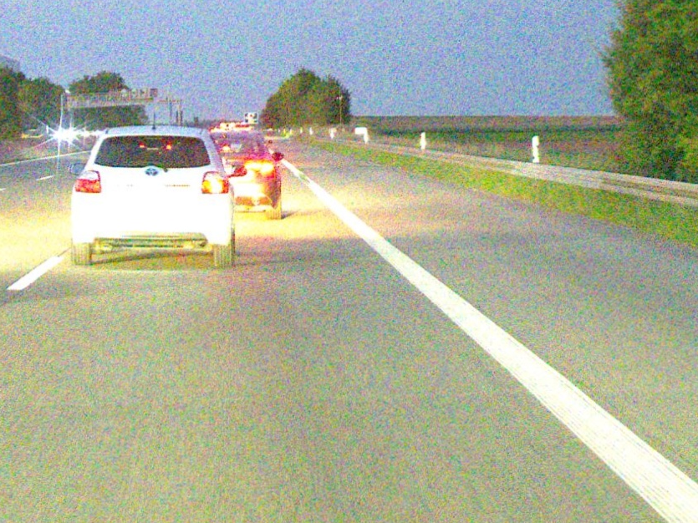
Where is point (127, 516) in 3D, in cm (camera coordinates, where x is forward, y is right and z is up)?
(1120, -86, -99)

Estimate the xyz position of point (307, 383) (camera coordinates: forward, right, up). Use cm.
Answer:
(1715, -25, -72)

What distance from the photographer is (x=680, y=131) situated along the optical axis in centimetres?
6043

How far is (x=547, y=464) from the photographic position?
42.7 feet

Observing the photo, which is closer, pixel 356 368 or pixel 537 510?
pixel 537 510

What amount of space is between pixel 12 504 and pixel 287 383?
5.67m

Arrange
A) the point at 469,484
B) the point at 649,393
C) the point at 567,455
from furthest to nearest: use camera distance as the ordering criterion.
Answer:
the point at 649,393, the point at 567,455, the point at 469,484

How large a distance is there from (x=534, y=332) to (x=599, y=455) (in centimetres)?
772

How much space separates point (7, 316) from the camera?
22710mm

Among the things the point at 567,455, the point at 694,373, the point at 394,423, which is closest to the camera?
the point at 567,455

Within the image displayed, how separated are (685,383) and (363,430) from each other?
3291 millimetres

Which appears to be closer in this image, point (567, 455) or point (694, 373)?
point (567, 455)

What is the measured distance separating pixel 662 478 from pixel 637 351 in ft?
22.4

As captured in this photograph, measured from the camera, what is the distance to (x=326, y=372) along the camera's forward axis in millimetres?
17827

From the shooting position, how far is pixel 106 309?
24.1 m

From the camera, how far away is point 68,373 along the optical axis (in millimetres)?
17635

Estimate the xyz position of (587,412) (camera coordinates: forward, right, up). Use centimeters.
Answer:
(1548, 128, -80)

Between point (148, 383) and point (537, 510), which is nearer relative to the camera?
point (537, 510)

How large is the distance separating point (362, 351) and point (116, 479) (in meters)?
7.01

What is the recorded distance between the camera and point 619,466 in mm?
12943

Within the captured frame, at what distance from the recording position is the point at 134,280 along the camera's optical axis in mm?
28244

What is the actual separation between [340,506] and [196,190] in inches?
680

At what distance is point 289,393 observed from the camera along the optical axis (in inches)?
650
